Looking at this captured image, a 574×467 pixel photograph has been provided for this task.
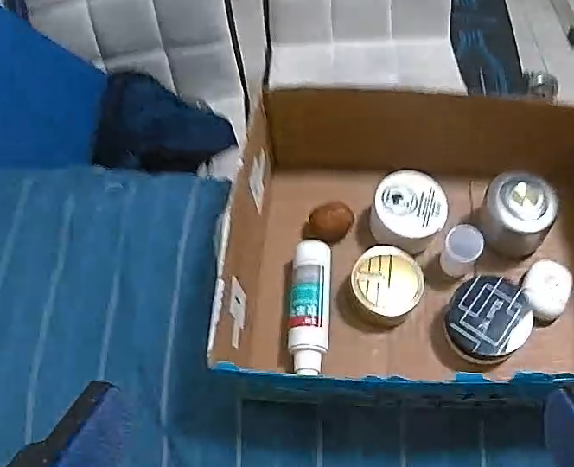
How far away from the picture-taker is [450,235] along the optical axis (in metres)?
0.430

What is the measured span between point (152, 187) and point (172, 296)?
12.2 cm

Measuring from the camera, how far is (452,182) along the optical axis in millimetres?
498

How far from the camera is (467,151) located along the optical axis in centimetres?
47.4

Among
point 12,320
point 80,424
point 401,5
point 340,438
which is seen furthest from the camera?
point 401,5

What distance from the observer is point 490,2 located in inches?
57.40

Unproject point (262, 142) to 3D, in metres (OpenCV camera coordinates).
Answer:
(-0.022, -0.080, 0.465)

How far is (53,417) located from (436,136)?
0.424 meters

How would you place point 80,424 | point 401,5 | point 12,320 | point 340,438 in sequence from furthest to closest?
point 401,5 > point 12,320 > point 340,438 > point 80,424

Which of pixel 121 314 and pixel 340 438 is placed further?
pixel 121 314

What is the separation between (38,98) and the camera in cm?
74.8

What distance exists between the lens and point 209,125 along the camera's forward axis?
910 millimetres

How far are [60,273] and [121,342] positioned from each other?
96 mm

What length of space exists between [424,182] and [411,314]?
0.385ft

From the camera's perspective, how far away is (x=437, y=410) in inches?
15.56

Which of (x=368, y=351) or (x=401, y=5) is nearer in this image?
(x=368, y=351)

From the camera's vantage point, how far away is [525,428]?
37.9cm

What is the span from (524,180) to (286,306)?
23.6cm

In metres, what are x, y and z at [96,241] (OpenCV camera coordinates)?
(-0.185, 0.008, 0.490)

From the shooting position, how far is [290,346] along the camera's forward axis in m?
0.404

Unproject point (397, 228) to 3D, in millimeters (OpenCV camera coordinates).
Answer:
(92, -4, 438)

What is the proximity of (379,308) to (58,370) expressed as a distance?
11.23 inches

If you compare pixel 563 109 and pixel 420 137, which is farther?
pixel 420 137
